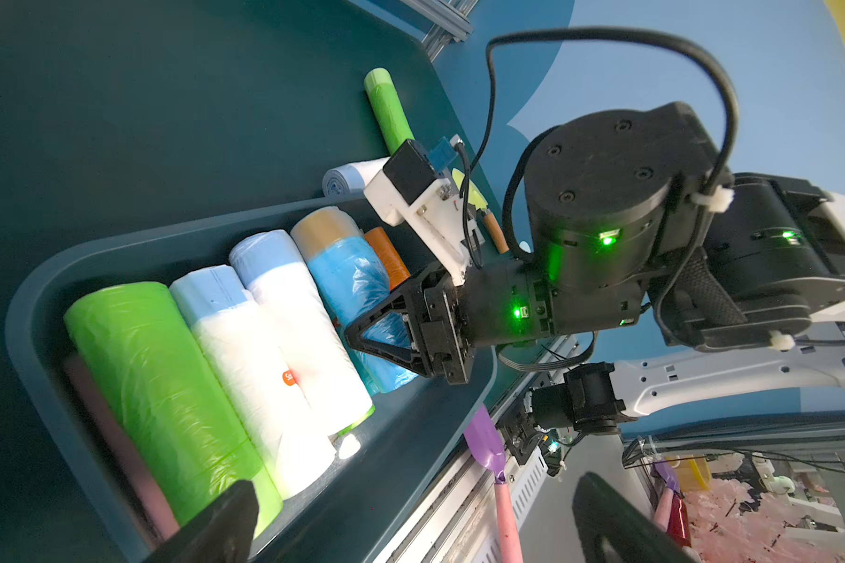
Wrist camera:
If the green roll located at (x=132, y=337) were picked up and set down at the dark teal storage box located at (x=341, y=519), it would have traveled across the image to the right.
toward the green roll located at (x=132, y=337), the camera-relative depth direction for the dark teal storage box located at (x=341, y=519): closer
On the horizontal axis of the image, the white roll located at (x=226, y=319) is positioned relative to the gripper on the left.
